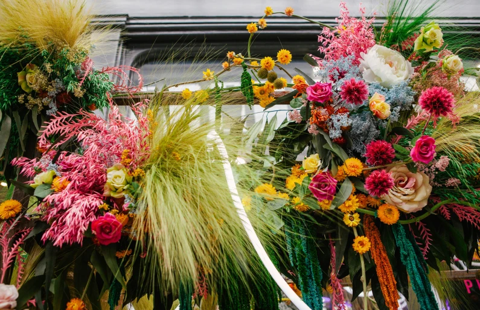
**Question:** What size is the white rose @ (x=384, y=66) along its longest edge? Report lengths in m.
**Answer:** 0.140 meters

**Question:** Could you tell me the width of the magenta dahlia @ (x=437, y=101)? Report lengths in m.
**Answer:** 0.080 meters

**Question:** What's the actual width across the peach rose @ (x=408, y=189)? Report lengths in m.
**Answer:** 0.116 meters

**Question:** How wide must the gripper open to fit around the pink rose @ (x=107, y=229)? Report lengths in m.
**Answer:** 0.062 meters

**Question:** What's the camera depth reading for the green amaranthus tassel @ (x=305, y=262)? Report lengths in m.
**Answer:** 1.175 meters

